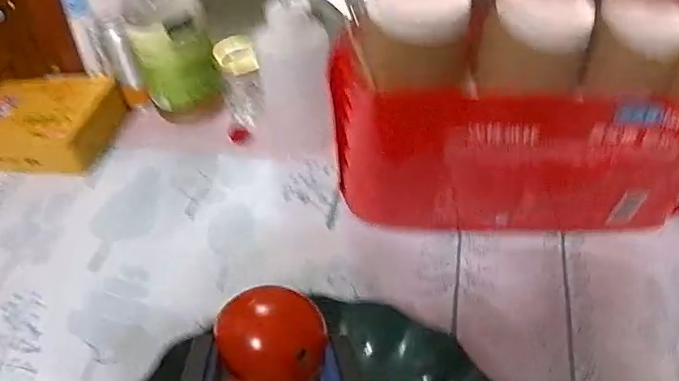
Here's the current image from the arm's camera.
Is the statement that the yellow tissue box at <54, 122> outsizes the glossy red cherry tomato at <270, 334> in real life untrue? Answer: no
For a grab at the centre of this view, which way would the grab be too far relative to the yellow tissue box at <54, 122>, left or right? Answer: right
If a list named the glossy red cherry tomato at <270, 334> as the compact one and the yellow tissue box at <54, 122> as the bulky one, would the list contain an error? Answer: no
